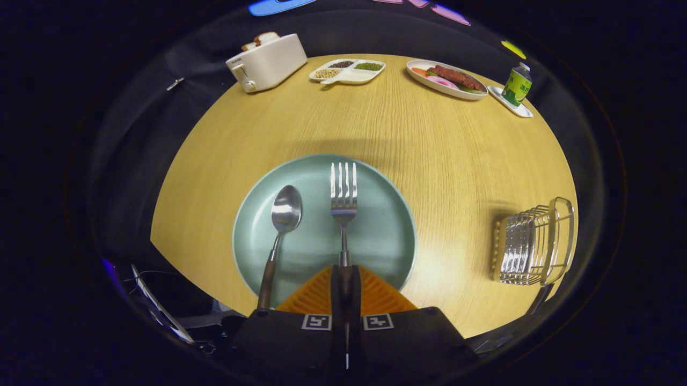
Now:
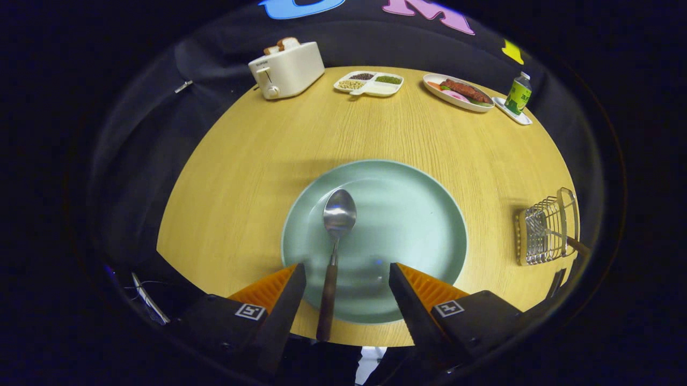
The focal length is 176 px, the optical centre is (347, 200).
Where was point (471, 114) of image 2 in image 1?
[458, 102]
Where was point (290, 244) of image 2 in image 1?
[240, 239]
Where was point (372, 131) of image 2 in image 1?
[336, 121]
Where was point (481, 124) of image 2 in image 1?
[468, 113]
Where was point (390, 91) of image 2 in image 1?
[366, 78]
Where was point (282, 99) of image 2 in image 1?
[260, 92]
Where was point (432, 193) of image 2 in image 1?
[385, 192]
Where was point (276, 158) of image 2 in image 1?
[243, 153]
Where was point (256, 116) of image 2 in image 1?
[235, 109]
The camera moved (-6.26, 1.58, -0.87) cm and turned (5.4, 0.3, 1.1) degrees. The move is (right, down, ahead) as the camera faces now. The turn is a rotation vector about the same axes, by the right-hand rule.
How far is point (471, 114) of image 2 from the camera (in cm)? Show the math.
Same point in image 1: (458, 102)
Lens distortion: too large to triangulate
Estimated depth ≈ 28.0 cm
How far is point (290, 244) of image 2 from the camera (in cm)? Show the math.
Same point in image 1: (240, 239)
Lens distortion: too large to triangulate
Estimated depth ≈ 18.3 cm
